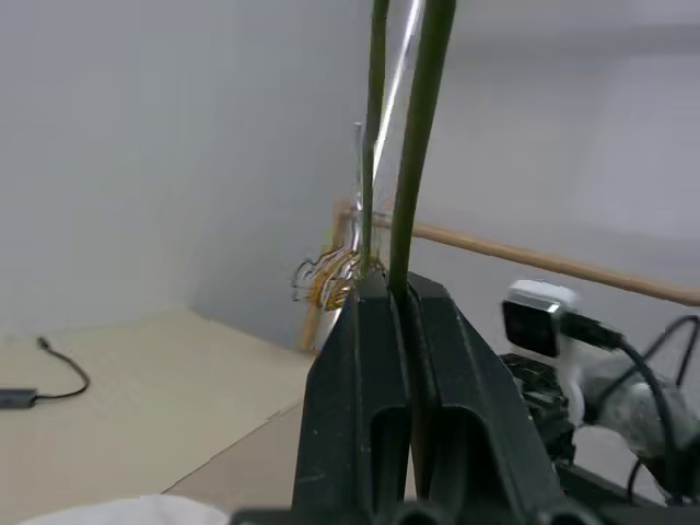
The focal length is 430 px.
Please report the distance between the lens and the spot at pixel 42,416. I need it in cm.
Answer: 46.3 cm
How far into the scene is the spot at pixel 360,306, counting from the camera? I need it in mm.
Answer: 75 mm
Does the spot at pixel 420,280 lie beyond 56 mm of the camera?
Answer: yes
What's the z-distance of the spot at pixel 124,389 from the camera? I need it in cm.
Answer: 56.2 cm
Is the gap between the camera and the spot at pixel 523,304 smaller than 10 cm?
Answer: no
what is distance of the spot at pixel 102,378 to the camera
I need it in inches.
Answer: 22.6 in
